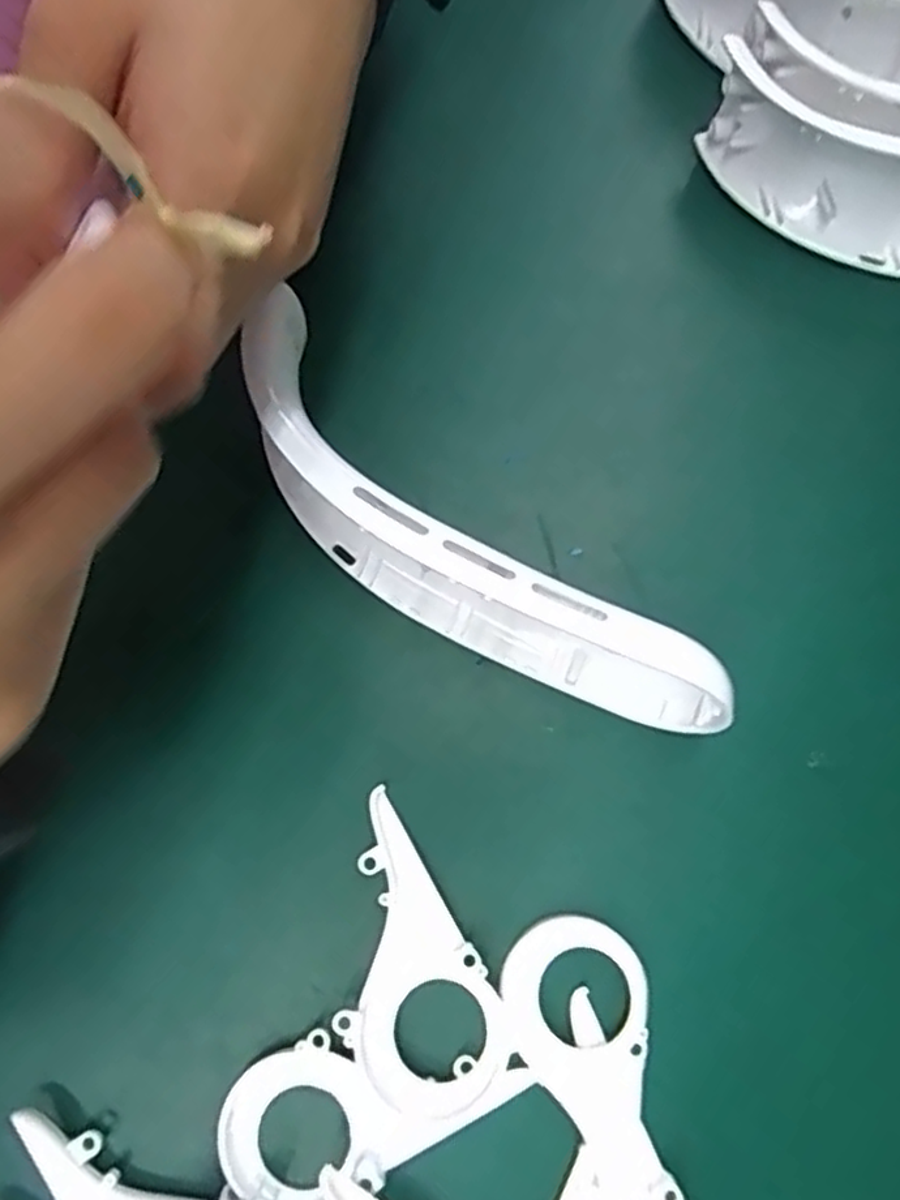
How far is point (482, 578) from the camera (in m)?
0.239
